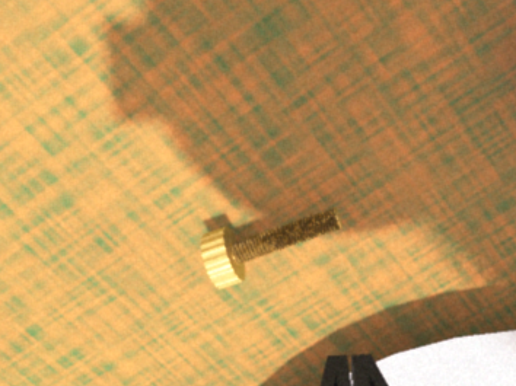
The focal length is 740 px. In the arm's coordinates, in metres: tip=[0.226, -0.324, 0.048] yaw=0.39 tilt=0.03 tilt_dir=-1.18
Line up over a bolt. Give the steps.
Bolt: at (233, 251)
Going straight down, the gripper lands at: (325, 173)
Offset right in the picture: about -0.023 m
Offset up in the picture: about -0.016 m
Picture right, in the arm's axes = (cos(yaw), sin(yaw)) = (cos(0.39), sin(0.39)) = (0.925, 0.380)
Picture up, in the arm's axes = (-sin(yaw), cos(yaw)) = (-0.380, 0.925)
Move = offset right * picture right + offset up * picture up = -0.023 * (0.925, 0.380) + (-0.016) * (-0.380, 0.925) = (-0.015, -0.024) m
Target = tip + move = (0.226, -0.324) + (-0.015, -0.024) = (0.211, -0.348) m
Distance to move = sqrt((-0.015)^2 + (-0.024)^2) = 0.028 m
Lined up already (within 0.02 m)? 0.028 >= 0.02, so no
